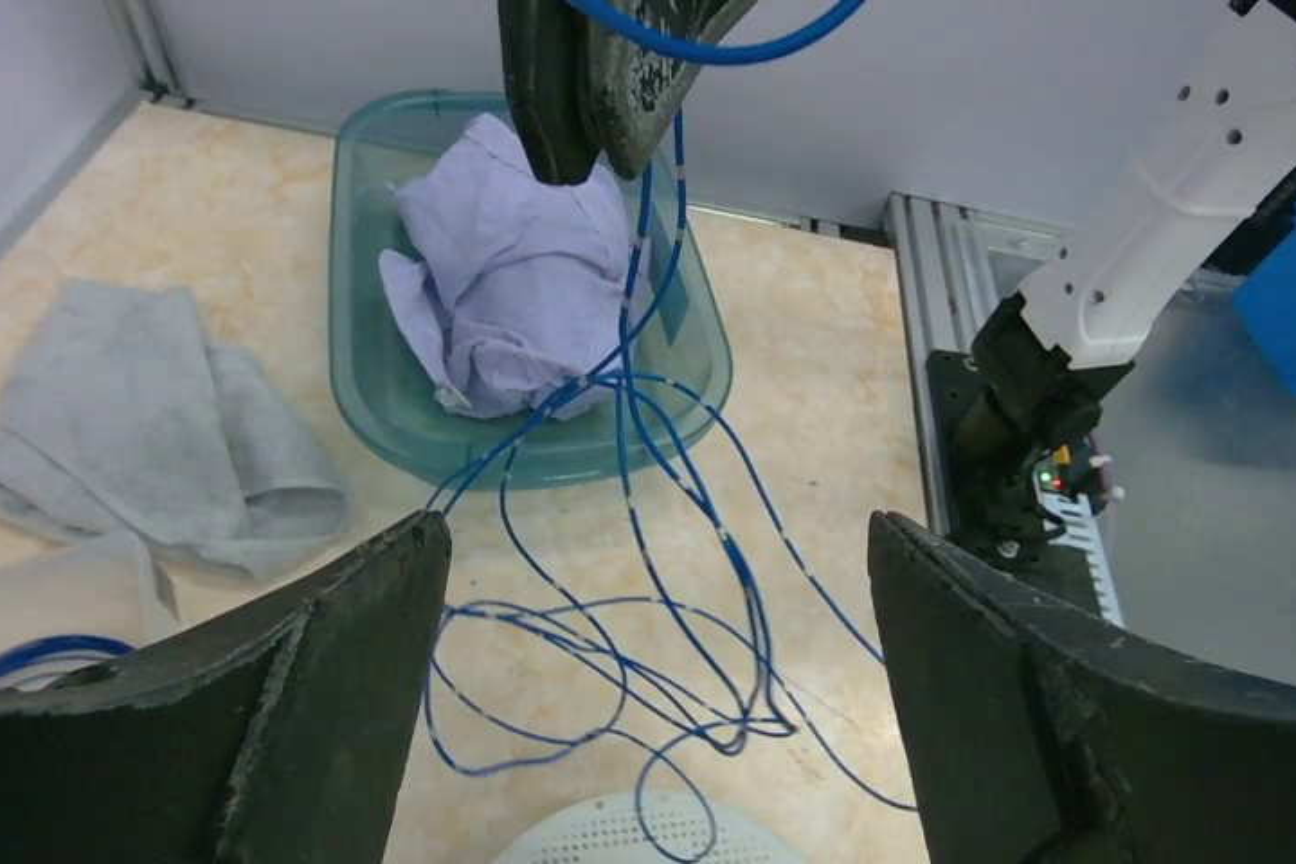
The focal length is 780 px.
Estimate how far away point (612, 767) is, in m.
0.434
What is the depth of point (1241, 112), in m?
0.349
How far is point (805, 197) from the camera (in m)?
0.802
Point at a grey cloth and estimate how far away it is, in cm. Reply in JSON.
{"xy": [146, 440], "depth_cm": 45.4}
